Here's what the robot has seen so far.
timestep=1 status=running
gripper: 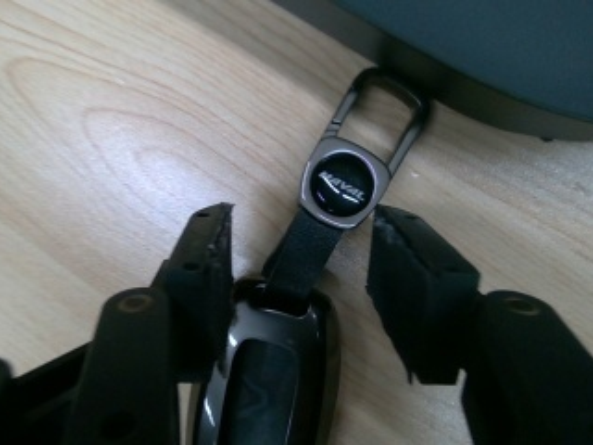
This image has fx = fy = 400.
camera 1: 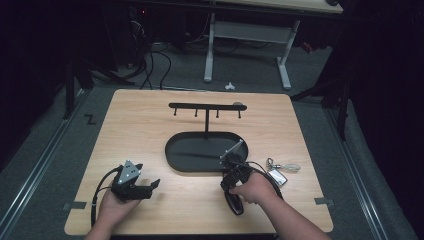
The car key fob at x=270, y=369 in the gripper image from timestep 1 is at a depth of 10.7 centimeters.
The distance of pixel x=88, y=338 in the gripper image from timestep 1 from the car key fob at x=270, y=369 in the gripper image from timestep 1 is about 6.7 centimeters.
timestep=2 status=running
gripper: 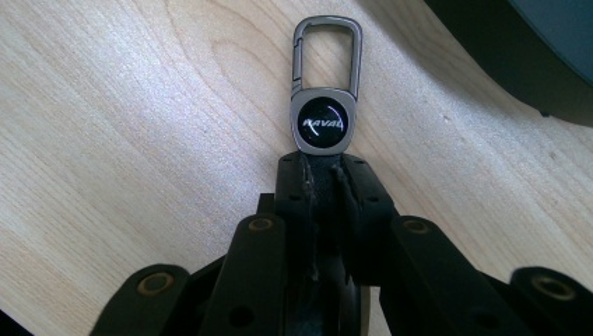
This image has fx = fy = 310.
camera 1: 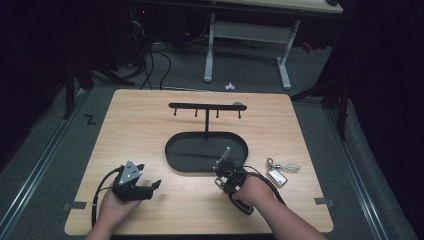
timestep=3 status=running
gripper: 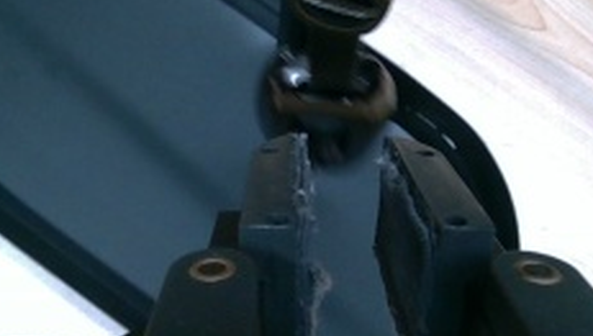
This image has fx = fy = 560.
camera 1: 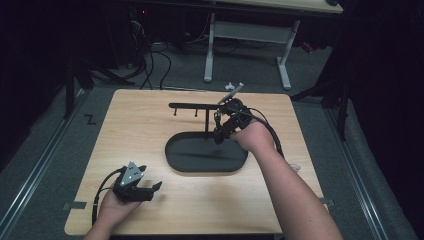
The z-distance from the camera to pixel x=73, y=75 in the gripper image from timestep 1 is 11.8 centimeters.
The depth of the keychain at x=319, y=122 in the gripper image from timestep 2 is 8.2 centimeters.
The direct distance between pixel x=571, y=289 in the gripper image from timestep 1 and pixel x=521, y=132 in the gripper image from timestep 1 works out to 4.5 centimeters.
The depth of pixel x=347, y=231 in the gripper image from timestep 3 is 26.1 centimeters.
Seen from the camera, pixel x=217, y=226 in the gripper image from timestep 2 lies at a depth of 11.3 centimeters.
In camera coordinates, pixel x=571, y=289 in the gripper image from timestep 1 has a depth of 11.3 centimeters.
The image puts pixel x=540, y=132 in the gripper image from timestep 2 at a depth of 10.3 centimeters.
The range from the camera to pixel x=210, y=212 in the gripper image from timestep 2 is 11.2 centimeters.
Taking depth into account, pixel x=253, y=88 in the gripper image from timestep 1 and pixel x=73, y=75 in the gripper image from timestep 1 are 5.6 centimeters apart.
